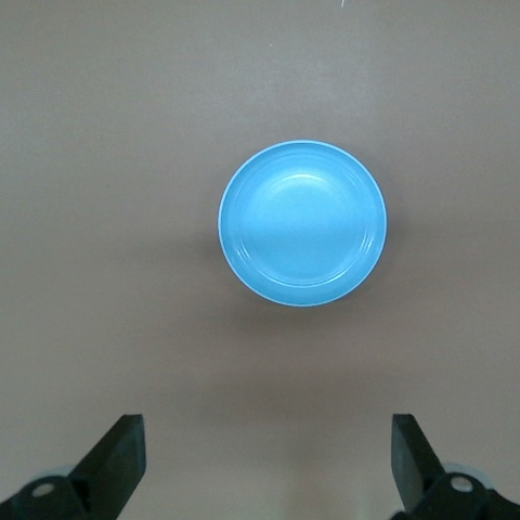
Need to know: does aligning with the blue plate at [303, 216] require a leftward move of the jaws?
No.

How much approach distance remains between the fingertips and the blue plate? Use mm.
352 millimetres.

